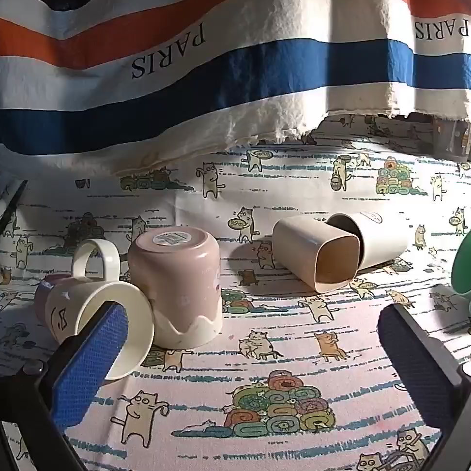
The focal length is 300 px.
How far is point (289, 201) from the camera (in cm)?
44.0
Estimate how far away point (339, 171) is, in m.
0.442
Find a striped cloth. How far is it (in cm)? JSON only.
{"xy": [97, 35], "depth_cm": 33.3}
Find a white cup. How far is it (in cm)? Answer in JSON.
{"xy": [385, 238], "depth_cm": 36.7}
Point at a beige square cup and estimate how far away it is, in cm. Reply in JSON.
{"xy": [331, 251], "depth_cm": 37.6}
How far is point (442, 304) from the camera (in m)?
0.291
